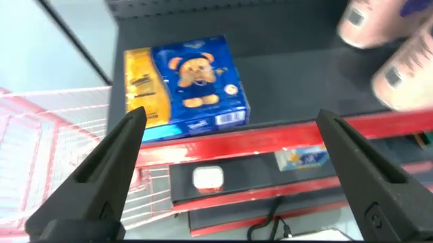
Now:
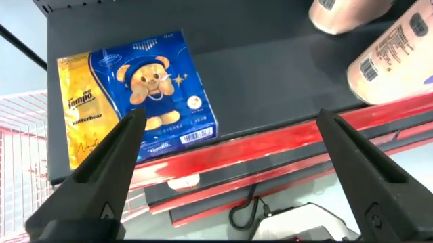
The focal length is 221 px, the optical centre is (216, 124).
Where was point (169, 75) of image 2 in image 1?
[212, 67]
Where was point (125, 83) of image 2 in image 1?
[176, 71]
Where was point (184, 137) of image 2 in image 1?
[220, 117]
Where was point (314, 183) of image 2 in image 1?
[340, 213]
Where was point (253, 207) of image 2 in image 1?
[272, 227]
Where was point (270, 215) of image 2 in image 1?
[290, 236]
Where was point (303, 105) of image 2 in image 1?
[328, 106]
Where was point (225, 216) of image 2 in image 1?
[243, 233]
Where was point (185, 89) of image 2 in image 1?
[225, 79]
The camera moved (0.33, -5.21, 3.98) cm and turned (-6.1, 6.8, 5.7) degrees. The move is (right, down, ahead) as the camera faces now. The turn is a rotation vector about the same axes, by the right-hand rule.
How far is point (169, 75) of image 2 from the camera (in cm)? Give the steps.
Match in image 1: (212, 67)
Lens distortion: small
With the camera's turn undone = (212, 67) rotated by (6.1, -6.8, -5.7) degrees = (178, 42)
Shift in y = 42 - 75 = -33 px
Pixels from centre = 42 - 124 = -82 px
Depth = (focal length * move down - pixels from centre * move ahead) / shift = (221 * (-5.21) - (-82) * 3.98) / (-33) = (-1151.41 - (-326.36)) / (-33) = -825.05 / (-33) = 25.0 cm
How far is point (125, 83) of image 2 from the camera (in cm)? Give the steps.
Match in image 1: (176, 71)
Lens distortion: small
With the camera's turn undone = (176, 71) rotated by (6.1, -6.8, -5.7) degrees = (140, 49)
Shift in y = 49 - 83 = -34 px
Pixels from centre = 49 - 124 = -75 px
Depth = (focal length * move down - pixels from centre * move ahead) / shift = (221 * (-5.21) - (-75) * 3.98) / (-34) = (-1151.41 - (-298.5)) / (-34) = -852.91 / (-34) = 25.1 cm
